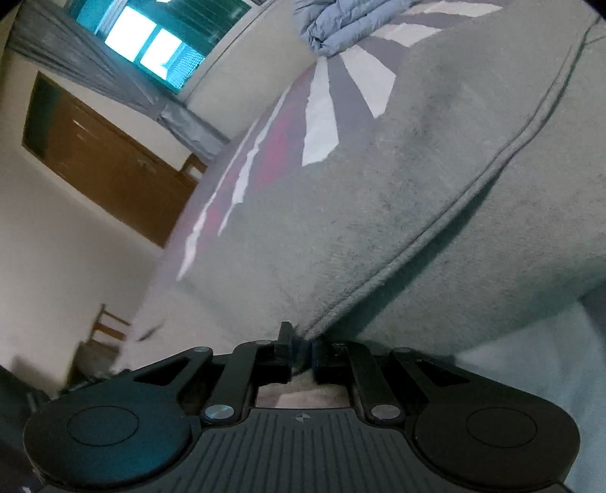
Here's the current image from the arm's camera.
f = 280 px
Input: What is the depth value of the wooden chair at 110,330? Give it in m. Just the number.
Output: 1.575
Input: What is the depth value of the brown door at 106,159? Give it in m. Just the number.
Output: 1.663
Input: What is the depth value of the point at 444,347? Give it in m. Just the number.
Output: 0.092
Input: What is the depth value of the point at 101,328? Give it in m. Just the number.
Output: 1.528
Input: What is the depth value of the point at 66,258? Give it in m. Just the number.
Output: 1.610
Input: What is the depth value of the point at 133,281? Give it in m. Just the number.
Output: 2.034
